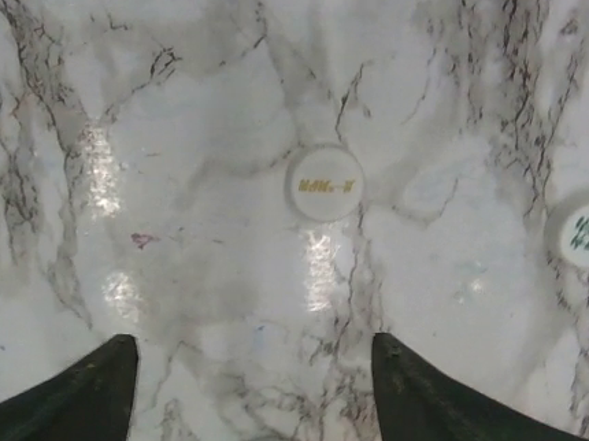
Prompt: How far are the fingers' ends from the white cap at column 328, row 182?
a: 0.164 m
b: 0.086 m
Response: b

